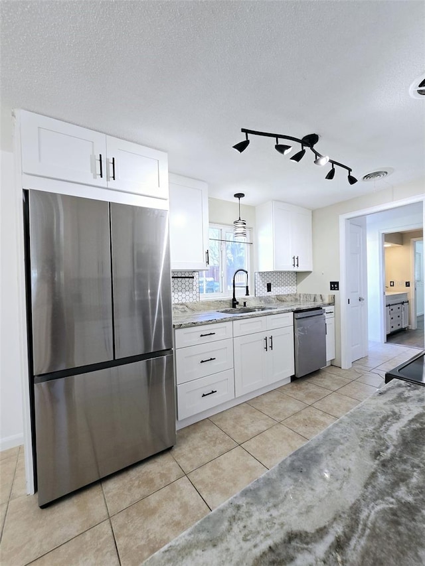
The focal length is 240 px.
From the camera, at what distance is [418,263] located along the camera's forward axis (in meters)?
5.84

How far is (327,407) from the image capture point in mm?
2420

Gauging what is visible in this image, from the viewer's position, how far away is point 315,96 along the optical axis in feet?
4.81

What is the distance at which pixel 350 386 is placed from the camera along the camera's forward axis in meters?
2.86

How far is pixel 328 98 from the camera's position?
4.87 feet

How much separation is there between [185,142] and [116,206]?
0.77 metres

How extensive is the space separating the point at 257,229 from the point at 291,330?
5.08 ft

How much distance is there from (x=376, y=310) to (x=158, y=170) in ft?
16.1

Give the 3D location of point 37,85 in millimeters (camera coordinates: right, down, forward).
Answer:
(-957, -1083, 1324)

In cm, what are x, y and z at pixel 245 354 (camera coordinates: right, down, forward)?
(35, 75, 254)

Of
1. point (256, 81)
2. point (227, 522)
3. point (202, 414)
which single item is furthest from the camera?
point (202, 414)

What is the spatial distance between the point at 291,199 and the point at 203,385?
265 cm

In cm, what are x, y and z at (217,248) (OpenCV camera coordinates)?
(7, -47, 330)

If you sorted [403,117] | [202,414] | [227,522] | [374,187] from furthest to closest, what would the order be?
[374,187] → [202,414] → [403,117] → [227,522]

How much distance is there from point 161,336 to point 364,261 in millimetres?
3511

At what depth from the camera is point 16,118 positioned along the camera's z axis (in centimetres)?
146

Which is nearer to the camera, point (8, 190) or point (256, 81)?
point (256, 81)

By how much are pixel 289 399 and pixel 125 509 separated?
1800 millimetres

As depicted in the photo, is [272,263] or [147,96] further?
[272,263]

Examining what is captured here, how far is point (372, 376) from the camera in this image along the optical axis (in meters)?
3.12

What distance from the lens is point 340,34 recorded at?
3.64 feet

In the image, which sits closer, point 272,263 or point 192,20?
point 192,20

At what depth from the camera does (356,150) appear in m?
2.12
